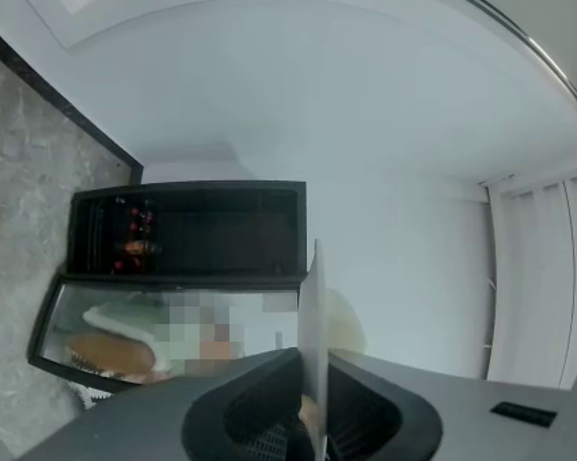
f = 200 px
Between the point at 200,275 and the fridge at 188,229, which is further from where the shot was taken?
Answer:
the fridge at 188,229
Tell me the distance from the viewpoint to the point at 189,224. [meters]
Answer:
around 0.957 m
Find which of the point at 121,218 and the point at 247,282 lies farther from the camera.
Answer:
the point at 121,218
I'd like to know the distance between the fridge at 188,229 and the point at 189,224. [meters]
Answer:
around 0.027 m
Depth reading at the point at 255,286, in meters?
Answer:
around 0.609 m
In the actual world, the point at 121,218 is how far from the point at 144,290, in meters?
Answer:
around 0.394 m
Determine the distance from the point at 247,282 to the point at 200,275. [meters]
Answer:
around 0.154 m
